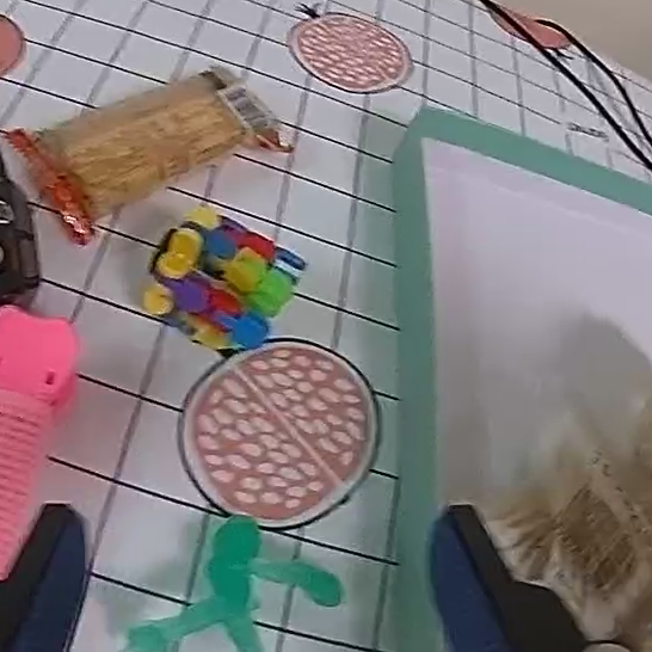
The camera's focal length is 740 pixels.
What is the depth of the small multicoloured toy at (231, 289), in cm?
22.9
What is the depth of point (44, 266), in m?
0.244
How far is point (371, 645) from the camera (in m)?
0.204
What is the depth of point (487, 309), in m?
0.280
